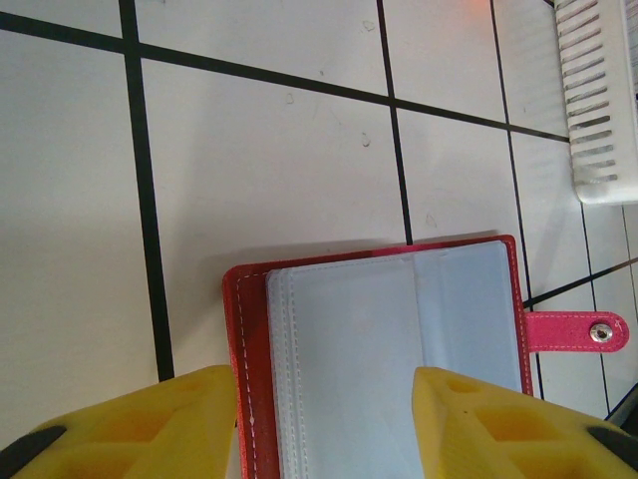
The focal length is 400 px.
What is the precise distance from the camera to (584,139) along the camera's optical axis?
0.892 ft

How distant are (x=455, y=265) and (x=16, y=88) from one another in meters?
0.153

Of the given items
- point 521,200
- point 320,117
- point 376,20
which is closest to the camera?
point 320,117

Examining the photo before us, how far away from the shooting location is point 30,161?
8.4 cm

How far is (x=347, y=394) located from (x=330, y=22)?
0.128m

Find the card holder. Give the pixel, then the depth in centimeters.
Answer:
(389, 319), 13.2 centimeters

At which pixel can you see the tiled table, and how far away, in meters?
[70,200], 0.088 meters

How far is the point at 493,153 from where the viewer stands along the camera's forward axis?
0.209 m

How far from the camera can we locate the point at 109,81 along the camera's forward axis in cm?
9.5

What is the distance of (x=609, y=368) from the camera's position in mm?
289

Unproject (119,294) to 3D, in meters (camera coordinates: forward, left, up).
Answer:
(0.092, 0.047, -0.012)

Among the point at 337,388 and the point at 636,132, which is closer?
the point at 337,388

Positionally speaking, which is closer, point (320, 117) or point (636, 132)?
point (320, 117)

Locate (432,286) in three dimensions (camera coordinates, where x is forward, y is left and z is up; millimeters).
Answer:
(154, -45, -18)

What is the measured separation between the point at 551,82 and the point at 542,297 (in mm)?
150

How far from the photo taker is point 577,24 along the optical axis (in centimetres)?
27.0

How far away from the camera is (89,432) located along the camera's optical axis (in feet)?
0.206

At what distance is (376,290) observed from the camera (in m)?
0.130

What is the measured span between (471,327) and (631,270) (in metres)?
0.275
